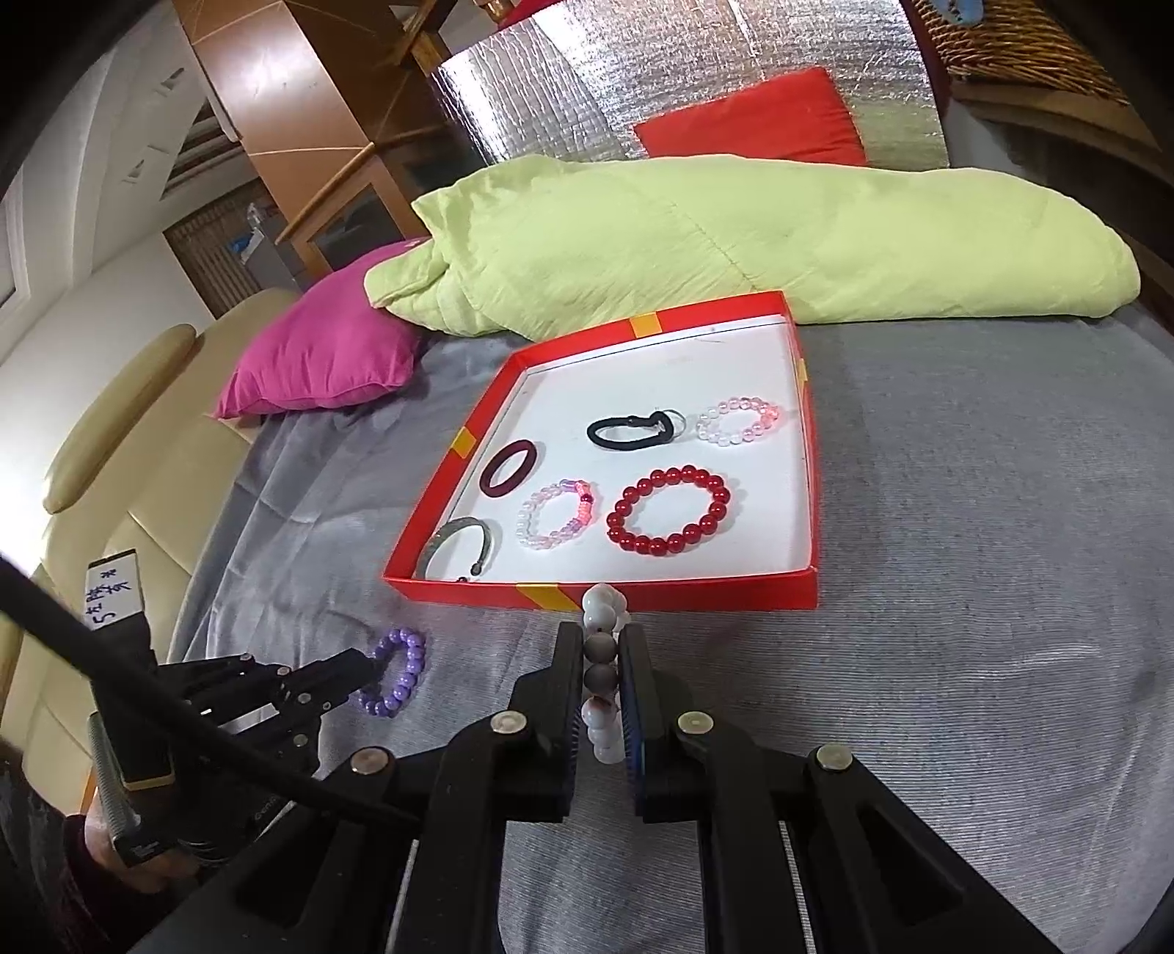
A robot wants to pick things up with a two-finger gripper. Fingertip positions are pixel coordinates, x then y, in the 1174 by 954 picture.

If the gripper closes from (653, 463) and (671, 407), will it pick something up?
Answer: Yes

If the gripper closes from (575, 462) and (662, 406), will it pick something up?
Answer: Yes

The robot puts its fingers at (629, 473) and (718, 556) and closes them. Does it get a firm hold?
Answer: No

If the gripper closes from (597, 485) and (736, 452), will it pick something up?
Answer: No

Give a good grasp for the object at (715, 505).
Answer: [[594, 528], [746, 489]]

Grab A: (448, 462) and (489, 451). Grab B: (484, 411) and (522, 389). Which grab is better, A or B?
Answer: A

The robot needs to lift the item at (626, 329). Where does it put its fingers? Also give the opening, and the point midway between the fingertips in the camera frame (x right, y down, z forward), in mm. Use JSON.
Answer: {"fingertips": [[459, 630], [486, 568]], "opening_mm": 43, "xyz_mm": [-71, 48, 256]}

